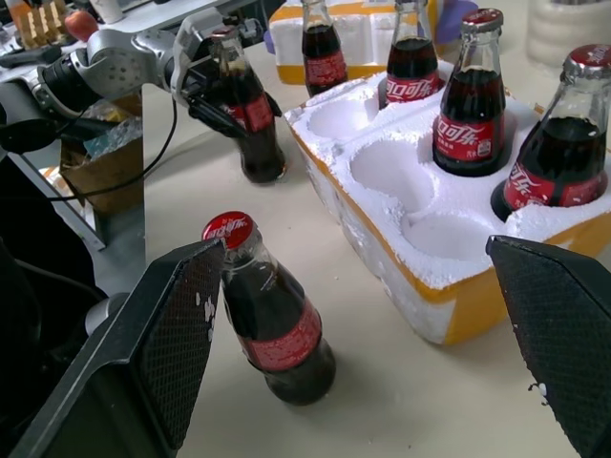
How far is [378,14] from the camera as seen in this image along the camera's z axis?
50.8cm

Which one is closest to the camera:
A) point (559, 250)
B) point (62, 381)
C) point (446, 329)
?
point (62, 381)

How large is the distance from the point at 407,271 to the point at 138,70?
40.5cm

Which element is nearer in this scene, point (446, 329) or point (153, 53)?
point (446, 329)

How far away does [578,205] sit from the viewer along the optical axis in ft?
0.767

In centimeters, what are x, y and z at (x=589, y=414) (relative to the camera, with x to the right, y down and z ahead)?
(5.0, 3.2, 6.4)

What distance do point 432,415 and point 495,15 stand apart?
279 millimetres

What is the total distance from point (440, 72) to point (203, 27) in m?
0.244

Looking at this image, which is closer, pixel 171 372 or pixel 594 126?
pixel 171 372

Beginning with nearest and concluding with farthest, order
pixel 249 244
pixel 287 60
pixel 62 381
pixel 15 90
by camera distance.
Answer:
pixel 62 381, pixel 249 244, pixel 15 90, pixel 287 60

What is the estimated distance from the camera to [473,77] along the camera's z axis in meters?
0.270

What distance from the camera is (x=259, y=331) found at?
217 mm

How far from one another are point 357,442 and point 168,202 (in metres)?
0.368

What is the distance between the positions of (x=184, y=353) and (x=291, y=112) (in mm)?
340

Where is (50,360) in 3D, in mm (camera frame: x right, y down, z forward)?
(-242, 128, 360)

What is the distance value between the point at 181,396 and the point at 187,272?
0.077ft

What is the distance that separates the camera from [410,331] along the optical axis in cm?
31.1

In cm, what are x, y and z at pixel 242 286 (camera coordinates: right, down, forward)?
(-3.2, 3.2, 20.4)

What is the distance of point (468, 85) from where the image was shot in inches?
10.75

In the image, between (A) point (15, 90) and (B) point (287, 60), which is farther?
(B) point (287, 60)

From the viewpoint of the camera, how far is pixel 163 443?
0.213ft

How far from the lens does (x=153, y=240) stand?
17.90 inches

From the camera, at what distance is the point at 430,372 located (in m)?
0.286
